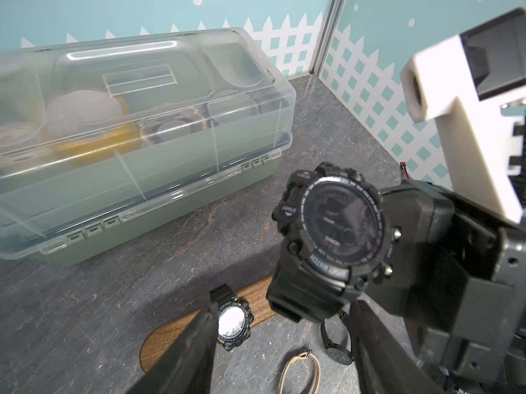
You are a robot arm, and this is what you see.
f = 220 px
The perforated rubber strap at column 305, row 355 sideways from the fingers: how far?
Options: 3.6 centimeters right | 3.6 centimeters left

3.6 centimeters right

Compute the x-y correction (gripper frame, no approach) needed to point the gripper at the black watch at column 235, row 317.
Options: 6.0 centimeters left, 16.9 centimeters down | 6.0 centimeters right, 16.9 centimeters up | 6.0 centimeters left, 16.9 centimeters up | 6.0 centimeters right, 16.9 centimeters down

6.0 centimeters left, 16.9 centimeters down

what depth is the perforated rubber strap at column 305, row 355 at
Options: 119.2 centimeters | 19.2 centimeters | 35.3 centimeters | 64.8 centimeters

35.3 centimeters

